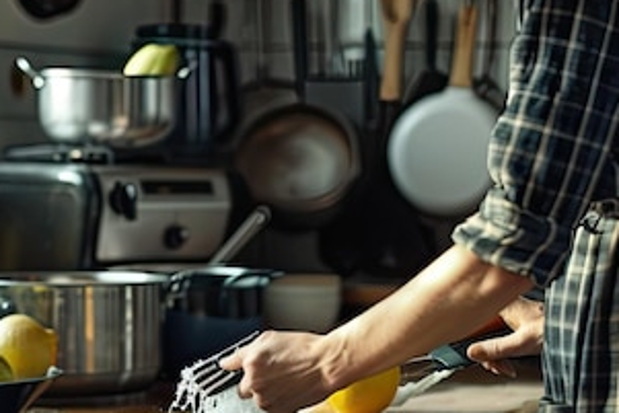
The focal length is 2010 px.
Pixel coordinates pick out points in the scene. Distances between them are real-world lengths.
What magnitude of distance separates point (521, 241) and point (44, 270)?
4.20 feet

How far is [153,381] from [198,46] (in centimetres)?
82

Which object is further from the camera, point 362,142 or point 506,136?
point 362,142

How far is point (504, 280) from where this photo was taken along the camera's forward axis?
6.05ft

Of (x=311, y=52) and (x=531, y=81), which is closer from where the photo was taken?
(x=531, y=81)

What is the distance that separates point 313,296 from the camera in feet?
10.0

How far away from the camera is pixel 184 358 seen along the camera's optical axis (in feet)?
8.98

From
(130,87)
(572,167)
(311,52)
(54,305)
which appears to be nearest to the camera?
(572,167)

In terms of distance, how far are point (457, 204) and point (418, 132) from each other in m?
0.14

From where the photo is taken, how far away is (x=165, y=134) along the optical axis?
9.99ft

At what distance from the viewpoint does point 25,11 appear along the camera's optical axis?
3177 millimetres

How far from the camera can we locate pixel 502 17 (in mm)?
3430

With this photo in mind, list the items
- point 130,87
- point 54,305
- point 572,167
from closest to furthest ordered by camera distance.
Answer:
1. point 572,167
2. point 54,305
3. point 130,87

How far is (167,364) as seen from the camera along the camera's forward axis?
276 cm

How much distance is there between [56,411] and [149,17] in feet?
4.01

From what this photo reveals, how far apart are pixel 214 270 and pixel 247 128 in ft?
2.29

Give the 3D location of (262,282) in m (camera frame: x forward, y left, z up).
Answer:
(2.78, 0.07, -0.11)

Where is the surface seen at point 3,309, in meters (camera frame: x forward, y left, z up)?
(2.51, 0.38, -0.13)

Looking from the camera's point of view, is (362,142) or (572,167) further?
(362,142)

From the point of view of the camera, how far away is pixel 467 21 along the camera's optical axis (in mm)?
3387

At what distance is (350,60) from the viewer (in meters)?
3.51

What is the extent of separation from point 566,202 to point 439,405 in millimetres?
787

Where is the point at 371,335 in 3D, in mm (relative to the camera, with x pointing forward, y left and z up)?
(1950, -60, -125)
